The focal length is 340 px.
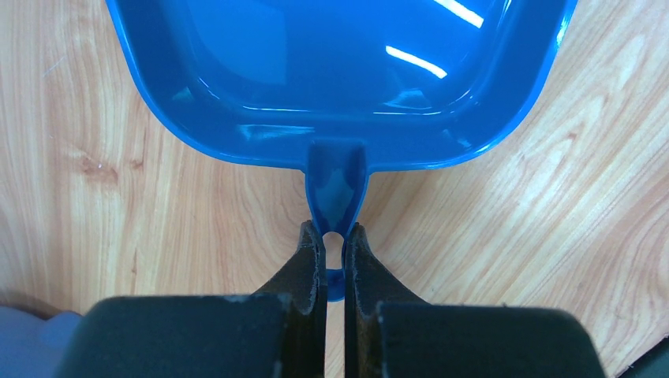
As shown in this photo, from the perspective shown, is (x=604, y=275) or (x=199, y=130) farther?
(x=604, y=275)

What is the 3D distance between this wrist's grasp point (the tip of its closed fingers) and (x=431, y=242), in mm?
43

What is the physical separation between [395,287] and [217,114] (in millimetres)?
92

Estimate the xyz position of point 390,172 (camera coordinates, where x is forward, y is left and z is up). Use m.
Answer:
(0.147, -0.022, 0.008)

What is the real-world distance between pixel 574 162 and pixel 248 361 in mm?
138

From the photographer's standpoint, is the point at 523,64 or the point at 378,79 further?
the point at 378,79

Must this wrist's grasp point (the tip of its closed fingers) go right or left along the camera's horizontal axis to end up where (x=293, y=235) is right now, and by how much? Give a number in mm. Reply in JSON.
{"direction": "left", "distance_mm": 22}

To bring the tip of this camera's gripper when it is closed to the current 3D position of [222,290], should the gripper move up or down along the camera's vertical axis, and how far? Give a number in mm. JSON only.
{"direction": "down", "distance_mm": 41}

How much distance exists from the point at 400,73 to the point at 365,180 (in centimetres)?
4.1

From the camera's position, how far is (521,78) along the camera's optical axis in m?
0.100

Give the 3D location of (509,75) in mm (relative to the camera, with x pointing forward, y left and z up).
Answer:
(105, -52, 36)

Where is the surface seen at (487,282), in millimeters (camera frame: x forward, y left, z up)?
(154, -66, -41)

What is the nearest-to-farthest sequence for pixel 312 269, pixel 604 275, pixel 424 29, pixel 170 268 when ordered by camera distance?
1. pixel 312 269
2. pixel 424 29
3. pixel 604 275
4. pixel 170 268

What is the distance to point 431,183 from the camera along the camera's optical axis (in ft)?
0.472

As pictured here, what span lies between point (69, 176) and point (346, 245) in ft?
0.608

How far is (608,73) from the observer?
4.48 inches

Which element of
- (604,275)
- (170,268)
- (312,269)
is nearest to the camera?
(312,269)

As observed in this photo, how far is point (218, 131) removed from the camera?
0.120 meters

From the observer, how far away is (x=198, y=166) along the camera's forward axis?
0.567 ft

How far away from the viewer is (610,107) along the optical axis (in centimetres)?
11.7

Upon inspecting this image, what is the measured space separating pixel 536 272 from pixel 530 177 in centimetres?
4.4

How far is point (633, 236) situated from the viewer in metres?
0.130

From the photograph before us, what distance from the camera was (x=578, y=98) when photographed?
0.119 meters

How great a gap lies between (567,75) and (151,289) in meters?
0.247

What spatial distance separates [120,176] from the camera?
0.189m

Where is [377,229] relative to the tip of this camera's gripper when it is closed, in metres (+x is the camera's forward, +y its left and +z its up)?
(0.010, -0.019, 0.000)

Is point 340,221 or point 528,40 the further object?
point 340,221
